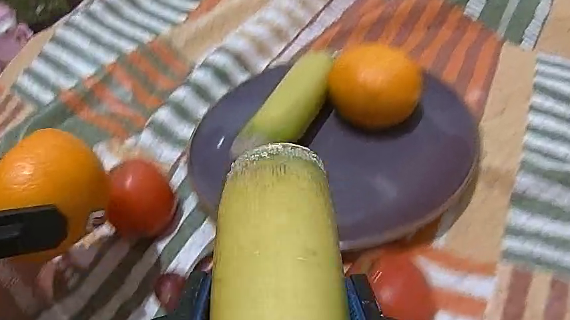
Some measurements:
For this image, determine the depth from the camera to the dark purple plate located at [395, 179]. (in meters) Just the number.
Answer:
0.243
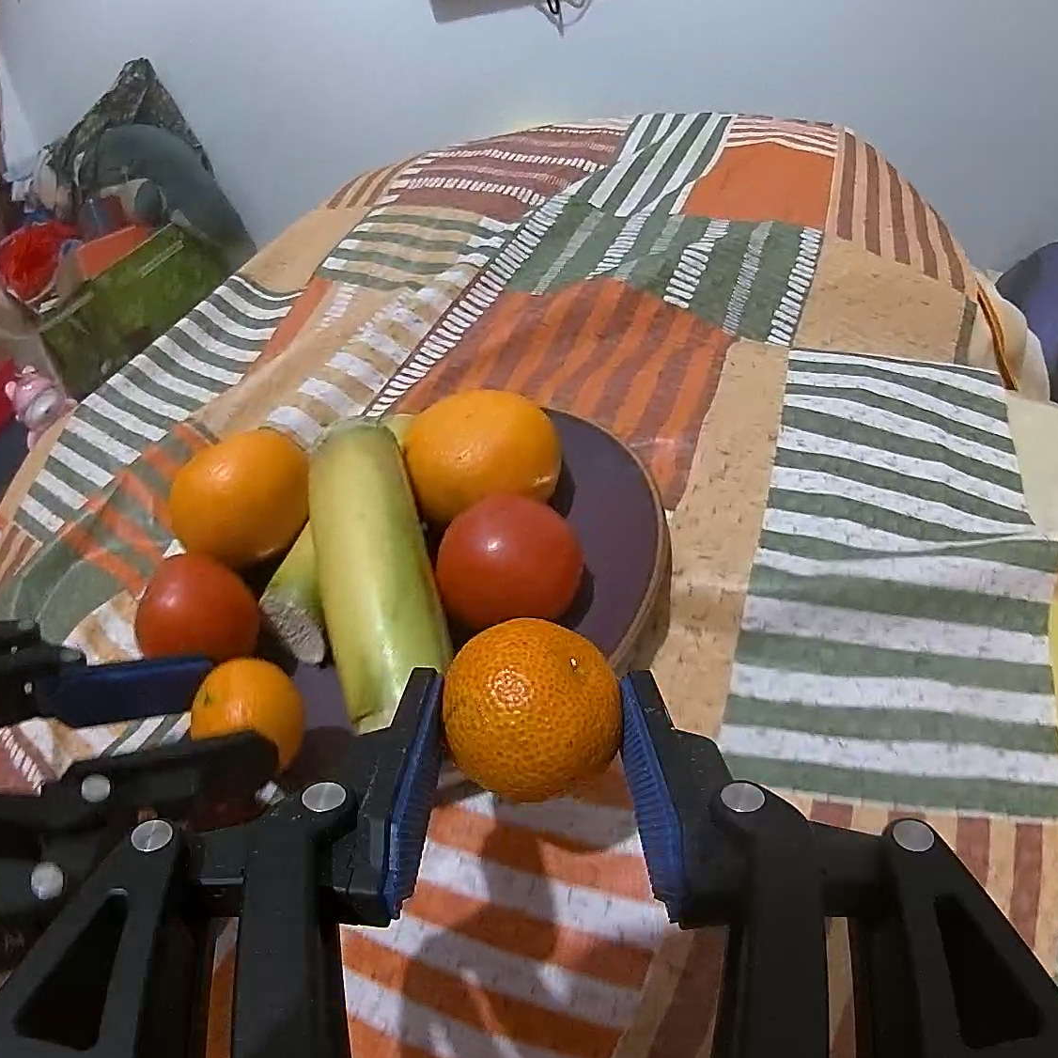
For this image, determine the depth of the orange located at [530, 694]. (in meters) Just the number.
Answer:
0.102
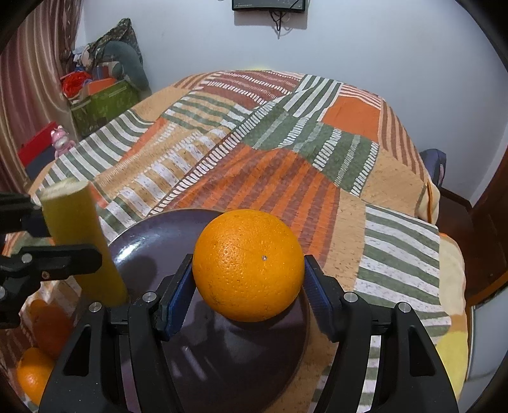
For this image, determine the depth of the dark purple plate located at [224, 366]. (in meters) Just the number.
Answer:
0.103
